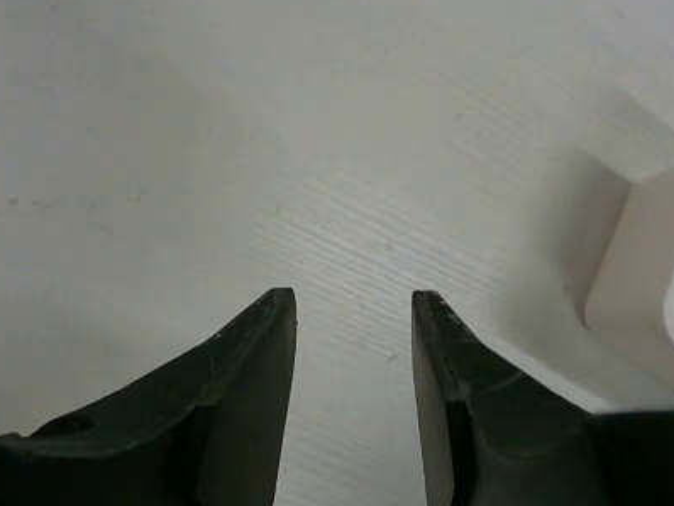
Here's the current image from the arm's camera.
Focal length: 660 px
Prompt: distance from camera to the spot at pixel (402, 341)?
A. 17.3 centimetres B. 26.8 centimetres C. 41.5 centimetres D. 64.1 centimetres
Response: B. 26.8 centimetres

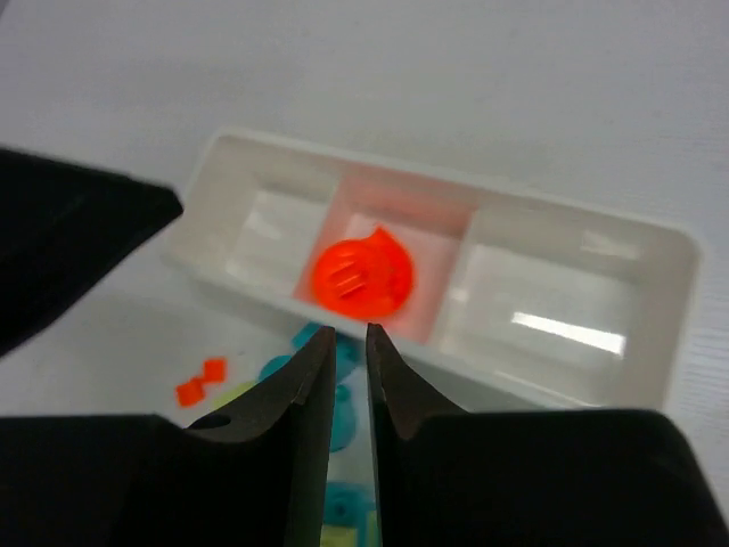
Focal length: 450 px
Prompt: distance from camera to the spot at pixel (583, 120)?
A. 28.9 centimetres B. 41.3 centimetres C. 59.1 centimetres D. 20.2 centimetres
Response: A. 28.9 centimetres

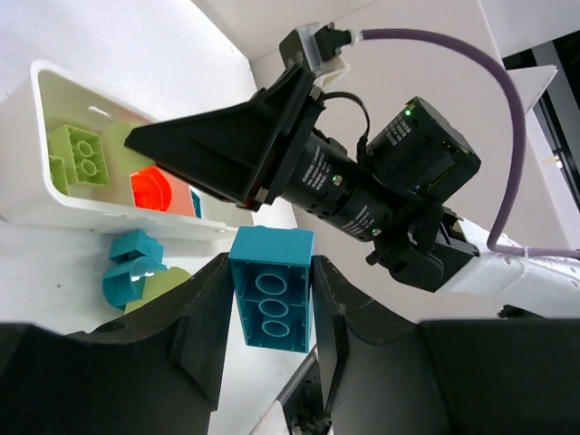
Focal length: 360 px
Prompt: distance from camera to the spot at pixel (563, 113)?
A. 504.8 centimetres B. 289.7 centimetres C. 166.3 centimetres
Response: B. 289.7 centimetres

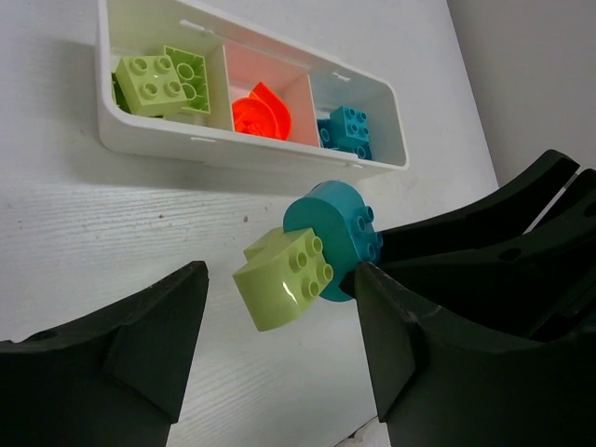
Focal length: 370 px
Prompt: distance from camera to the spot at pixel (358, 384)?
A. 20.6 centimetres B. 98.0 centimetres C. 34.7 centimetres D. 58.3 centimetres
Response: C. 34.7 centimetres

